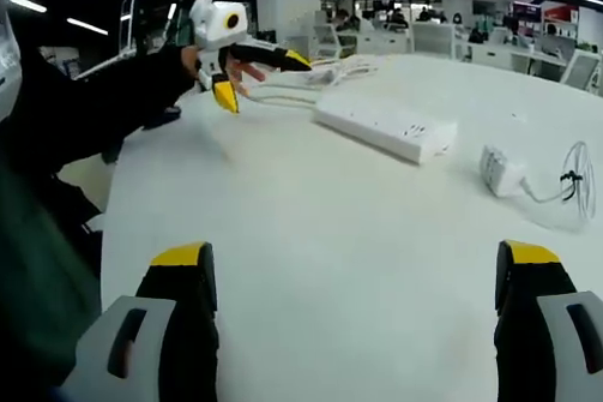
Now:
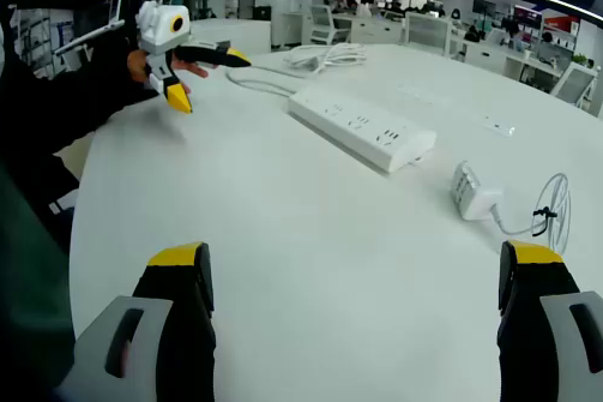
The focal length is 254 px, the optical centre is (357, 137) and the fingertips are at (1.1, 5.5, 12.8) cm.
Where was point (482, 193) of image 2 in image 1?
[511, 168]
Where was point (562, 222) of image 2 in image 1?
[588, 186]
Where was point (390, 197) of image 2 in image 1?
[421, 186]
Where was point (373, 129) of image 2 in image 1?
[399, 125]
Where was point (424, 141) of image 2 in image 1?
[448, 131]
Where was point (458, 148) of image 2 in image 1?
[481, 134]
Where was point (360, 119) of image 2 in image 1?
[383, 119]
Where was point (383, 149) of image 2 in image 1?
[411, 142]
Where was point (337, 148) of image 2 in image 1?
[366, 147]
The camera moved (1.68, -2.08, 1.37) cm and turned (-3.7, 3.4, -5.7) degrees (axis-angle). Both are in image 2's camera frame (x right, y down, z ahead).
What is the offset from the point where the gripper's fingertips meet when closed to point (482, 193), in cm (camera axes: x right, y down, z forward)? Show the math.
Same point in image 1: (511, 168)
Lens distortion: noticeable, but triangulation still works here
Corrected for the turn = (511, 168) rotated by (3.7, -3.4, 5.7) degrees = (487, 165)
Parallax in y = 165 - 193 = -28 px
Pixels from centre = 165 - 137 = 28 px
Depth = (focal length · move down - pixels from centre · move ahead) / parallax = (254 · (-2.08) - 28 · 1.37) / (-28) = (-528.32 - 38.36) / (-28) = -566.68 / (-28) = 20.2 cm
Right of the camera ≈ 11.2 cm
Down from the camera ≈ 5.0 cm
From the fingertips = (right, down, depth) - fingertips = (11.2, 5.0, 20.2) - (1.1, 5.5, 12.8) = (10.1, -0.5, 7.4) cm
Between the fingers? no
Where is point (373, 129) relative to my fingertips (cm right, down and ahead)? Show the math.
Same point in image 1: (399, 125)
Lens distortion: small
Corrected for the turn = (399, 125) rotated by (3.7, -3.4, 5.7) degrees = (386, 112)
Parallax in y = 112 - 129 = -17 px
Pixels from centre = 112 - 137 = -25 px
Depth = (focal length · move down - pixels from centre · move ahead) / parallax = (254 · (-2.08) - (-25) · 1.37) / (-17) = (-528.32 - (-34.25)) / (-17) = -494.07 / (-17) = 29.1 cm
Right of the camera = (x - centre x) · depth / focal length = (373 - 357) · 29.1 / 254 = 1.8 cm
Down from the camera = (y - centre y) · depth / focal length = (129 - 137) · 29.1 / 254 = -0.9 cm
From the fingertips = (right, down, depth) - fingertips = (1.8, -0.9, 29.1) - (1.1, 5.5, 12.8) = (0.7, -6.4, 16.3) cm
Between the fingers? no
